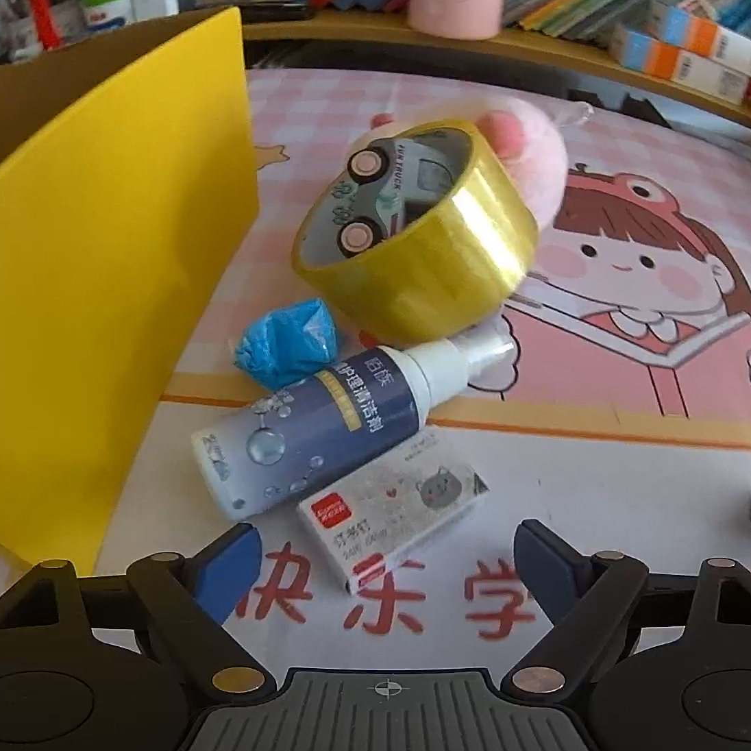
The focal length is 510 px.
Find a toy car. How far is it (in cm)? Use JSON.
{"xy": [381, 197], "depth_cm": 16.3}
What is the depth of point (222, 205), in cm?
21.1
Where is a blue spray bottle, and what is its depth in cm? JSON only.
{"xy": [319, 424], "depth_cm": 15.2}
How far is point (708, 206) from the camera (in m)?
0.31
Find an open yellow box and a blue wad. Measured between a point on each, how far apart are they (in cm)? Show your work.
Open yellow box: pixel (45, 290), depth ≈ 11.0 cm
Blue wad: pixel (286, 340), depth ≈ 16.1 cm
Offset in the image plane ≈ 5.8 cm
Depth offset = 16.1 - 11.0 = 5.1 cm
Straight-line distance = √(offset in the image plane² + depth offset²) = √(5.8² + 5.1²) = 7.7 cm
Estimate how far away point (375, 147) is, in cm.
16.5
